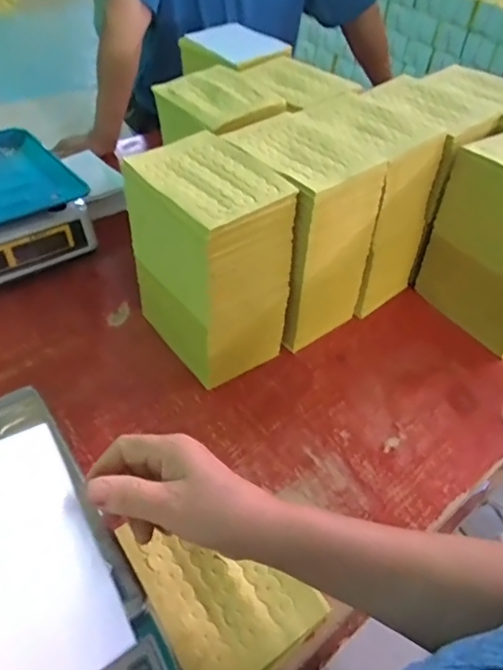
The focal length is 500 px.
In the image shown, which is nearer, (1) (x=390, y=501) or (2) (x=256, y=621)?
(2) (x=256, y=621)

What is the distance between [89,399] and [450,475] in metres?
0.411

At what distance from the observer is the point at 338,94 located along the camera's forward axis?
0.659 m

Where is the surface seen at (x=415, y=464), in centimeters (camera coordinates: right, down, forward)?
(18.0, 14.3, 55.9)

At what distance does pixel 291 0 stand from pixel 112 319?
0.780 meters

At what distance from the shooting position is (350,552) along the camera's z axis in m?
0.343

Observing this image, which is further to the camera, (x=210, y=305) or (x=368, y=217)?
(x=368, y=217)

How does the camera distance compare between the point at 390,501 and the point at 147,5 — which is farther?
the point at 147,5

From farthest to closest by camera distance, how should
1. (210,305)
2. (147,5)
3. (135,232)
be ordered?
(147,5) → (135,232) → (210,305)

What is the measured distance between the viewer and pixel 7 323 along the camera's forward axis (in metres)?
0.654

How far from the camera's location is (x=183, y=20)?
3.096ft

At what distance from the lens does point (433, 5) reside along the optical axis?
195.4 centimetres

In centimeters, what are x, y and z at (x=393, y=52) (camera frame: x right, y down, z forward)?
(65.3, -130.0, 231.0)

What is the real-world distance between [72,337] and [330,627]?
0.438 meters

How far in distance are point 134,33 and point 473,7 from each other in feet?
5.062

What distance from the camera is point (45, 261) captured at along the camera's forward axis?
694mm

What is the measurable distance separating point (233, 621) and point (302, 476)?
0.555 feet

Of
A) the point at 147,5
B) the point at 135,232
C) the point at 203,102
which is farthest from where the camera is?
the point at 147,5

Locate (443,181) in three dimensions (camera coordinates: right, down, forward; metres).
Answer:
(0.246, -0.197, 0.647)

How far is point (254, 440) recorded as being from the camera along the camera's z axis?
56.3 cm

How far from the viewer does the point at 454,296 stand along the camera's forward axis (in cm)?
70.8

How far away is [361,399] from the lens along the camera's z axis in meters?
0.613

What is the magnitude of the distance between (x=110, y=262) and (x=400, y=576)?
0.578 m
